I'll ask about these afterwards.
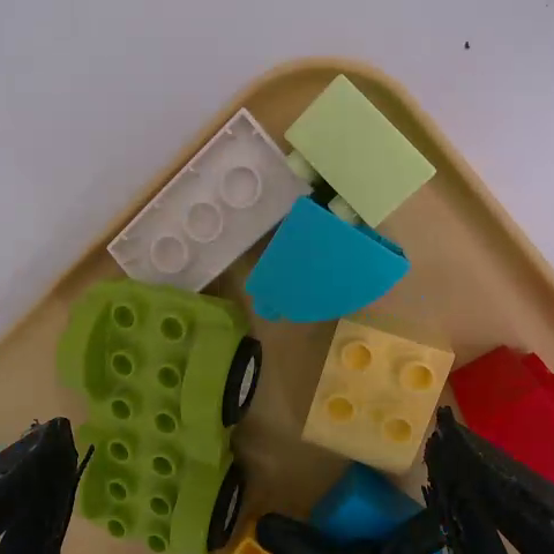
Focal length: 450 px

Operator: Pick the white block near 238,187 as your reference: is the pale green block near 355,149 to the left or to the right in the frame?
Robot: right
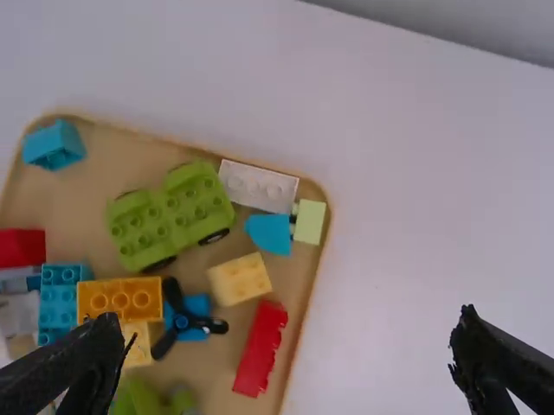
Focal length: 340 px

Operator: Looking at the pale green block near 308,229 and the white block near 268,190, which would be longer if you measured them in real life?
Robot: the white block
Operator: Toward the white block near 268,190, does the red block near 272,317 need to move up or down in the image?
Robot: up
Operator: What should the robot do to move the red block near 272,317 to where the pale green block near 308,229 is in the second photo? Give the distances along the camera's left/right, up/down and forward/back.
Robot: right by 2.7 cm, then up by 6.5 cm, then forward by 0.4 cm
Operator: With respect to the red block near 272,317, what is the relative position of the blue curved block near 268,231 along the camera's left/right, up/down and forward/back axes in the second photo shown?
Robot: left by 0.3 cm, then up by 6.3 cm, then forward by 0.3 cm
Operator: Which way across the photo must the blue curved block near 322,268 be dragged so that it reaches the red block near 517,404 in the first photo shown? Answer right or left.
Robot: right
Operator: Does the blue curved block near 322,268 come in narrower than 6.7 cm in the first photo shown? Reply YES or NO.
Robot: YES
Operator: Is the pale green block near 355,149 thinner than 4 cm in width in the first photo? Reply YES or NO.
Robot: YES
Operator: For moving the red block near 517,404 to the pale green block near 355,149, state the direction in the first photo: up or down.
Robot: up
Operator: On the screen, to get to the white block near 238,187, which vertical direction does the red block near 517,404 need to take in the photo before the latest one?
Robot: up
